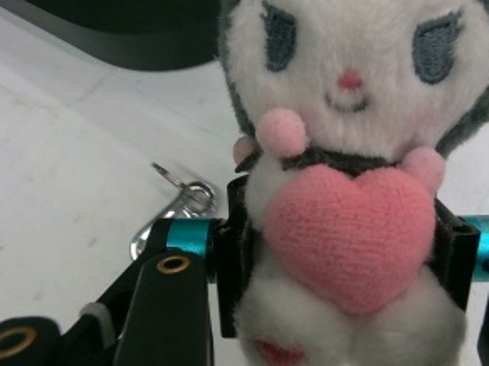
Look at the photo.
Q1. Would cropping away the left half of the photo leave the pink heart in it?
A1. yes

Q2. If this image were projected onto a see-through screen, is the pink heart on the left or right for viewers on the projector's side?
A2. right

